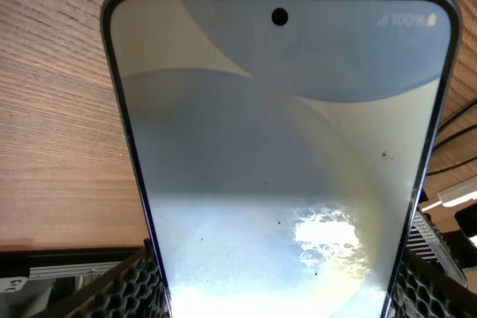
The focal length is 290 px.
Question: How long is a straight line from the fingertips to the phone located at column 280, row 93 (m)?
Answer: My estimate: 0.057 metres.

